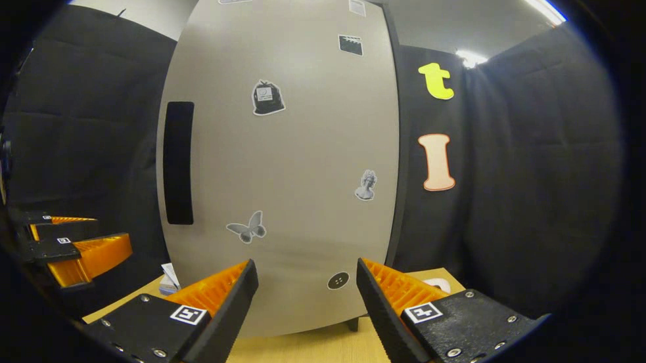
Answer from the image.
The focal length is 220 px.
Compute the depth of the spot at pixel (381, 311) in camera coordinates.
Roughly 9.3 cm.
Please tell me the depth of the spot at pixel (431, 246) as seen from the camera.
Roughly 87.5 cm.
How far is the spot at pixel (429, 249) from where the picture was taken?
Roughly 87.6 cm.
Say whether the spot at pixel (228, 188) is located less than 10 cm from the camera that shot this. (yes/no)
No.
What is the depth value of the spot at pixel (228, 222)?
Roughly 18.8 cm.
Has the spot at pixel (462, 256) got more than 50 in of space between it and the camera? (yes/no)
No.
